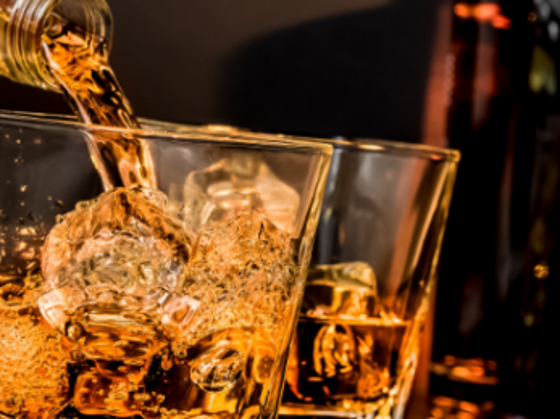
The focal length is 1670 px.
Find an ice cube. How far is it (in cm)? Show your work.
Pixel: (113, 269)
Edges: (81, 348), (149, 189)
Size in the image = √((149 − 81)² + (348 − 189)²) = 173 px
Physical size ≈ 3.8 cm
Distance from the camera = focal length × physical size / size in the image = 1670 × 3.8 / 173 = 36.7 cm
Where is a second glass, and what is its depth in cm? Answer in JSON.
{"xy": [362, 311], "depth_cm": 43.9}
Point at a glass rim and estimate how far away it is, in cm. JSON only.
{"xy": [150, 132], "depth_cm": 35.7}
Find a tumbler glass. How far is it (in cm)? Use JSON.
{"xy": [115, 318], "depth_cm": 36.1}
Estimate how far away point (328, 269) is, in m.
0.440
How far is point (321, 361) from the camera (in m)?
0.432
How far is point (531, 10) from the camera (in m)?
0.516
